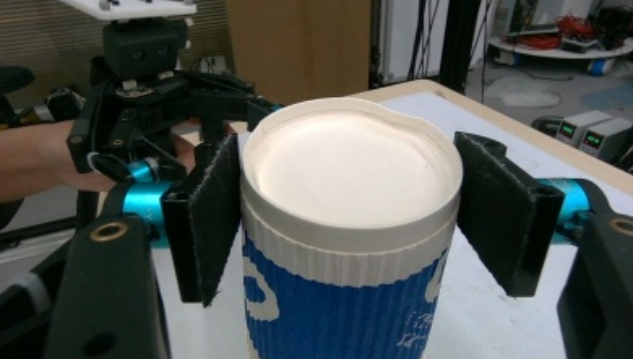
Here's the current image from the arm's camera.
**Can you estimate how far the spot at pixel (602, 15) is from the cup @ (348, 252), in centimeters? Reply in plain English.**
Straight-line distance, the cup @ (348, 252) to the spot at pixel (602, 15): 356.4 centimeters.

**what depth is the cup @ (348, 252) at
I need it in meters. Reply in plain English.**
Looking through the camera, the cup @ (348, 252) is about 0.075 meters away.

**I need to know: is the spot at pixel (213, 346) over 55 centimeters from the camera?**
no

